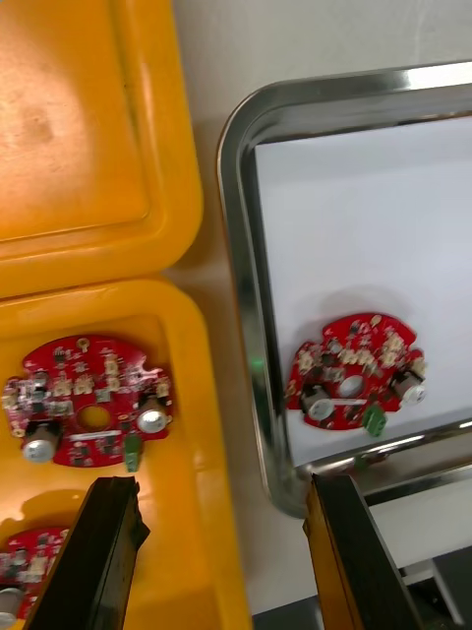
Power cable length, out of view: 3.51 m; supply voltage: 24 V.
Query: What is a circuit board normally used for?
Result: It is used to hold electronic parts and connect them to each other.
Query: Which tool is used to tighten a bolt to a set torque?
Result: A torque wrench.
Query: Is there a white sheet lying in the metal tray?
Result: Yes, there is.
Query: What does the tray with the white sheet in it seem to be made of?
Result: It seems to be made of shiny metal, such as stainless steel.
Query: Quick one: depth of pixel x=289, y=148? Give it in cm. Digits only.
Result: 21.7
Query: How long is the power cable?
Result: The power cable is 3.51 m long.
